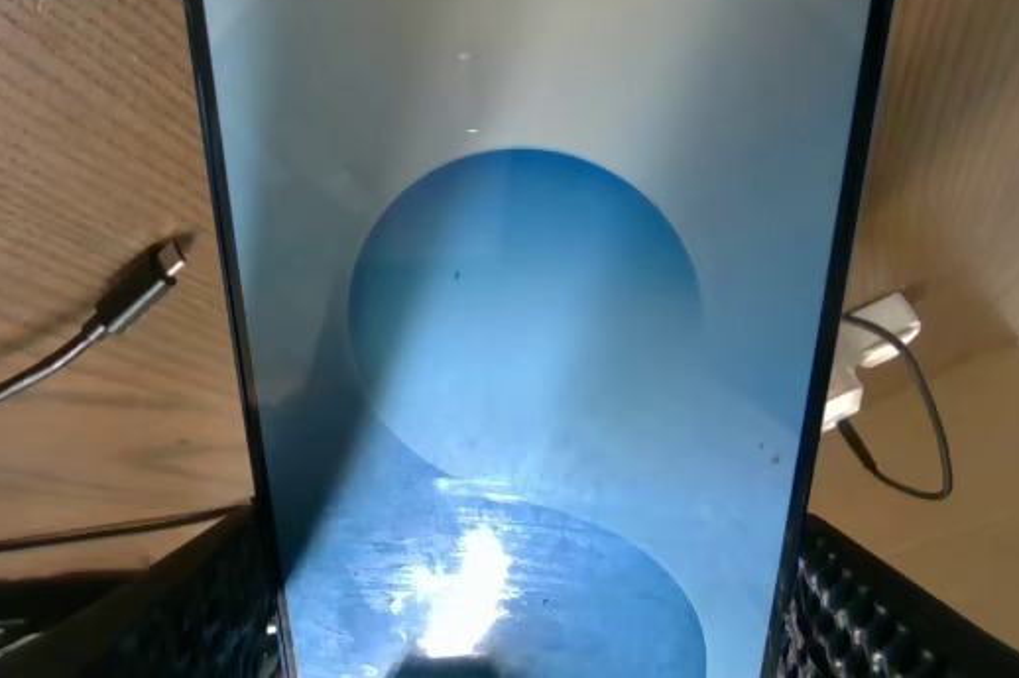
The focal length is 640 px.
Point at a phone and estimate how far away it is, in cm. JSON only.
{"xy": [538, 156], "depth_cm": 7.2}
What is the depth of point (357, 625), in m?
0.093
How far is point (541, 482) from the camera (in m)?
0.084
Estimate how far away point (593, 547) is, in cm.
8.7
